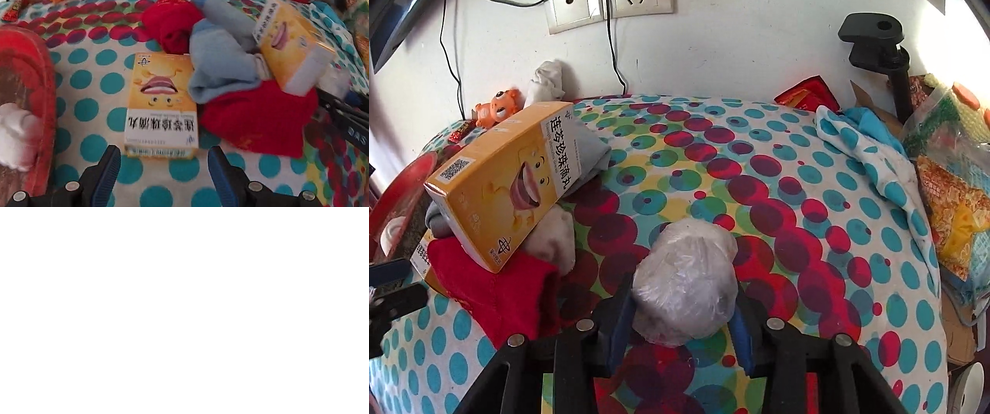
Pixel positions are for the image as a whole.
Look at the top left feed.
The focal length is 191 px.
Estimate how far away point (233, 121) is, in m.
0.127
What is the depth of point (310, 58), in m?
0.102
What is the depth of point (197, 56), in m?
0.132
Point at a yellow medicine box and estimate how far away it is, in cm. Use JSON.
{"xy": [162, 101], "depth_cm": 13.9}
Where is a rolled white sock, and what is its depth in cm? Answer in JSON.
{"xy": [12, 135], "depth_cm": 10.2}
